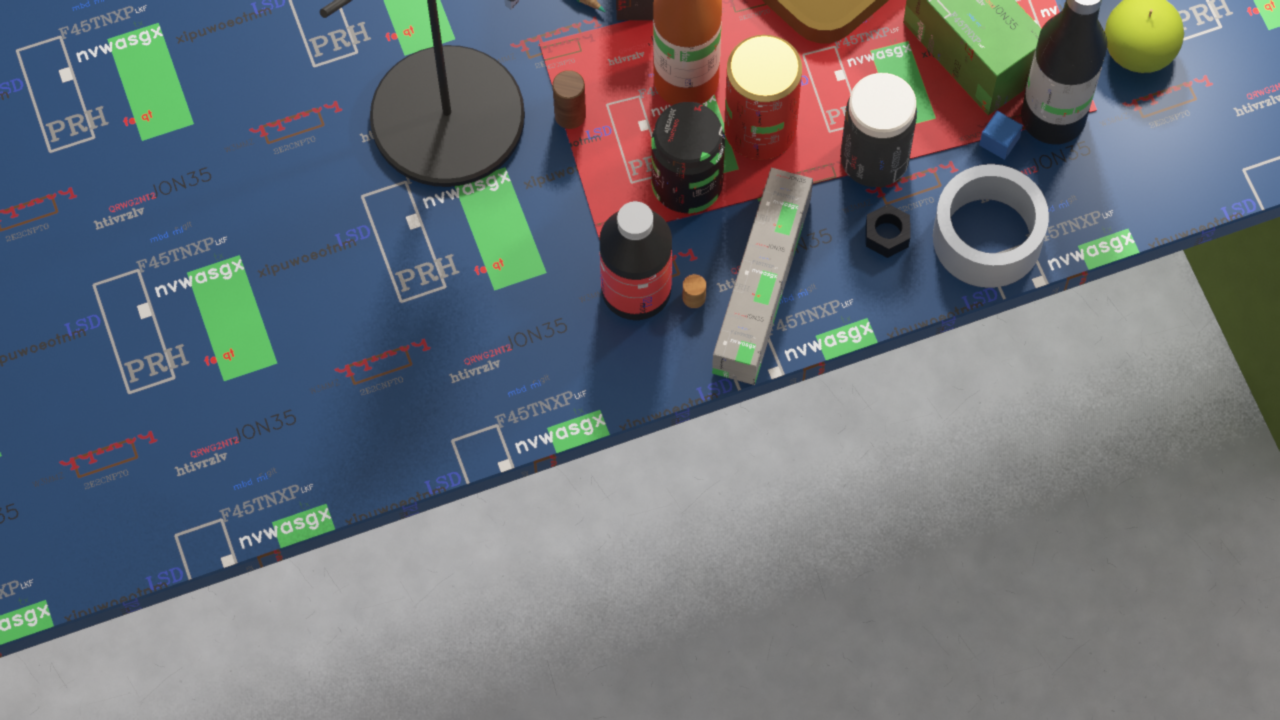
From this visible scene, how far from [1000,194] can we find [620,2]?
1.273 feet

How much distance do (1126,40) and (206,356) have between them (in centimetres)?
87.0

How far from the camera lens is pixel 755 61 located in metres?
2.667

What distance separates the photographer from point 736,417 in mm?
3603

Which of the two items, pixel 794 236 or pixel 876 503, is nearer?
pixel 794 236

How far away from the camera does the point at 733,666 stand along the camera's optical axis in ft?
11.437

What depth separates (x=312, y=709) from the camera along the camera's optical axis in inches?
136.58

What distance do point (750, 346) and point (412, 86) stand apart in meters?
0.408

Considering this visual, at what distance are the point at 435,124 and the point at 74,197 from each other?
1.089 feet

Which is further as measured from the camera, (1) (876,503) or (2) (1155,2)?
(1) (876,503)

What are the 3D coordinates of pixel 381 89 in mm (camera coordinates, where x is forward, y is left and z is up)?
(2783, 235, 246)

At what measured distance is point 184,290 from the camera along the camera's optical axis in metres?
2.722

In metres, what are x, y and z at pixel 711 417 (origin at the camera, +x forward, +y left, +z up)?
(3.603, -0.084, -0.068)

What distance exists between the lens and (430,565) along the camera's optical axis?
3535 mm

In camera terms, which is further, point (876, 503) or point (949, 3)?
point (876, 503)

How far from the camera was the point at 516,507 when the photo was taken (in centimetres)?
356.1

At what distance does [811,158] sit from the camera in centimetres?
276.7
